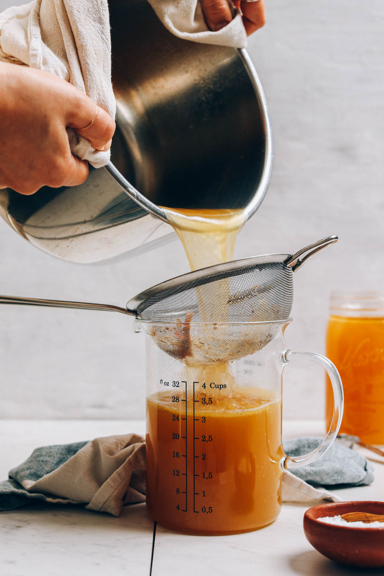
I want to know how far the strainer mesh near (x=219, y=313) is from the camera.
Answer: 65.0 centimeters
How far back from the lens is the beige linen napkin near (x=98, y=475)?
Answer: 69.8 centimeters
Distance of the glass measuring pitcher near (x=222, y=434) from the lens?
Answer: 63.3 centimeters
